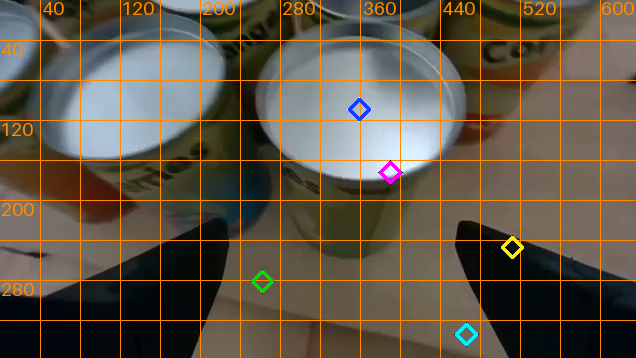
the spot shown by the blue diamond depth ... 0.10 m.
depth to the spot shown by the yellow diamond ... 0.09 m.
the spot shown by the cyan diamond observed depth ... 0.16 m.
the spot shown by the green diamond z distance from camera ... 0.18 m.
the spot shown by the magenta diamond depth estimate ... 0.09 m.
